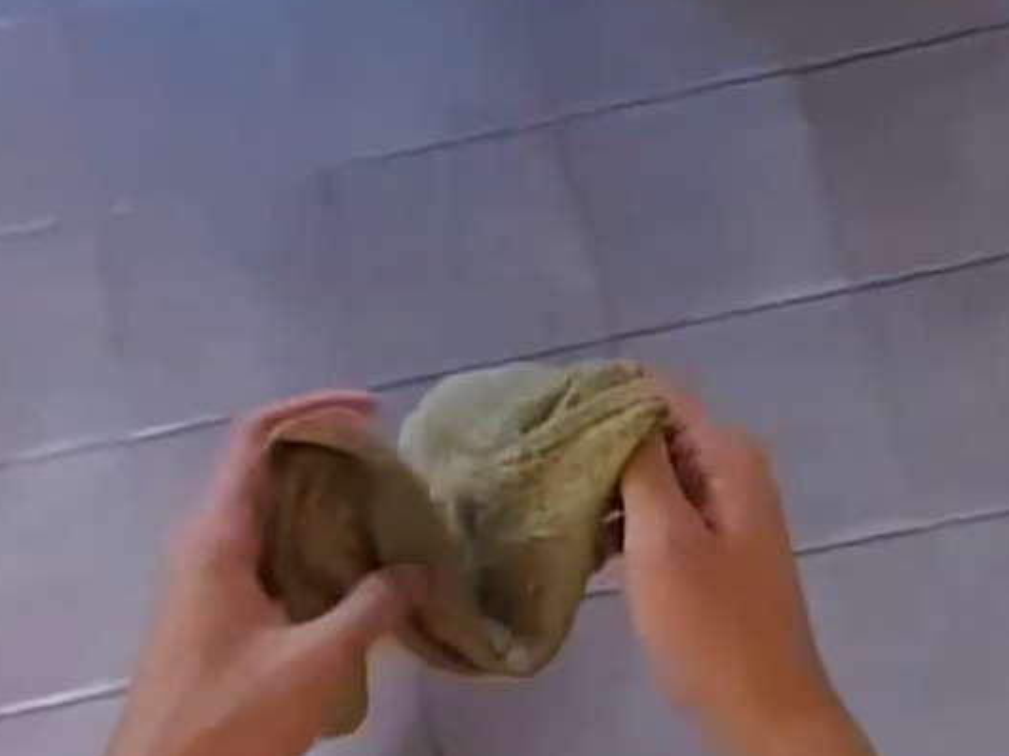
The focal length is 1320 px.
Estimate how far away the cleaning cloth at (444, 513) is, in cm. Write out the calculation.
Opposite edges: (277, 428), (670, 428)
Real size ≈ 13.0 cm
Apparent size = 670 − 277 = 393 px
Depth = focal length × real size ÷ apparent size = 1320 × 13.0 ÷ 393 = 43.7 cm
